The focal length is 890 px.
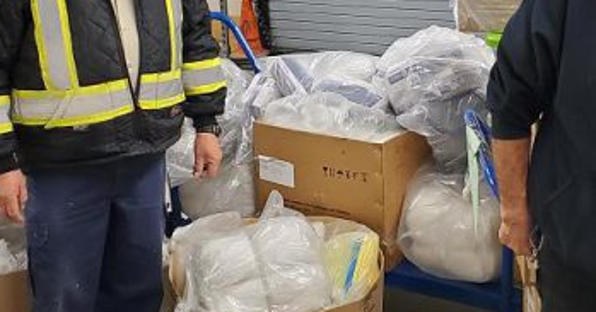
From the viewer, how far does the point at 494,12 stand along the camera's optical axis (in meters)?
2.90

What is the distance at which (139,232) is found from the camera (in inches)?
96.5

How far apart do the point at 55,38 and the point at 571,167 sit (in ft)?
3.95

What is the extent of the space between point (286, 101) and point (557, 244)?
4.82 ft

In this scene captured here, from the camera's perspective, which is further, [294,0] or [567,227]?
[294,0]

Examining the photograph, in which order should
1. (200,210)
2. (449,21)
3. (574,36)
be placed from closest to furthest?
(574,36) < (200,210) < (449,21)

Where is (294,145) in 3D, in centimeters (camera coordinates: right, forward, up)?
(-1, 288, 3)

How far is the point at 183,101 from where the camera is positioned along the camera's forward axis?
2.37 metres

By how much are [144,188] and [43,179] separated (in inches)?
10.3

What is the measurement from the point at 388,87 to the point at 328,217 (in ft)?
1.50

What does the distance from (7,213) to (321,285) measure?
0.80m

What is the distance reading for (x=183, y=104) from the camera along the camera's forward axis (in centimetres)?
237

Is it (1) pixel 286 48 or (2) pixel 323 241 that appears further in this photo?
(1) pixel 286 48

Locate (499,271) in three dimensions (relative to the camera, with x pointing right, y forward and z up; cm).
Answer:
(61, 267, -35)

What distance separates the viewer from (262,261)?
2.45 m

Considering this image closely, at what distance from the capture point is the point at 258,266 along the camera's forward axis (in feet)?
8.02

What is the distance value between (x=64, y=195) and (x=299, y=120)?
2.93ft

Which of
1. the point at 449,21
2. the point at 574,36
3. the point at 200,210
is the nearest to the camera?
the point at 574,36

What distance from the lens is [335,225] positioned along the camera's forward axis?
274 centimetres

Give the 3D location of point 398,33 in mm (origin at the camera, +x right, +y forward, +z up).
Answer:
(594, 5244, 727)

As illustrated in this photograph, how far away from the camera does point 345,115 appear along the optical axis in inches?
113

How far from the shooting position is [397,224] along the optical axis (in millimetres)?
2793

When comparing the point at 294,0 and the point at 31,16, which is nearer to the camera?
the point at 31,16
